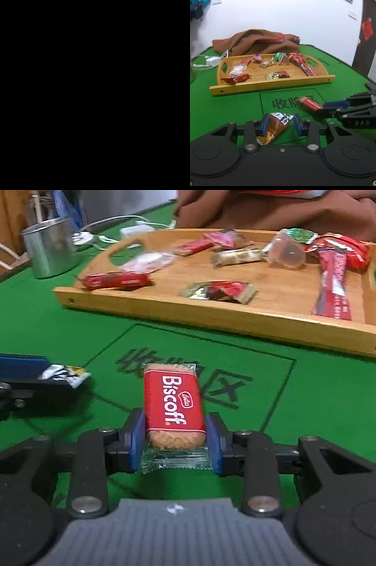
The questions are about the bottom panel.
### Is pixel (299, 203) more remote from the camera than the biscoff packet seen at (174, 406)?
Yes.

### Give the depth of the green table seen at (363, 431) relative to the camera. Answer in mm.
165

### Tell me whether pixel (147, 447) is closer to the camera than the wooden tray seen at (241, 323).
Yes.

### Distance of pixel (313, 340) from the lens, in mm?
222

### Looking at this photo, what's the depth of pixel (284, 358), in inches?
9.0

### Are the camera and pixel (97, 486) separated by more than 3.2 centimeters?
Yes.

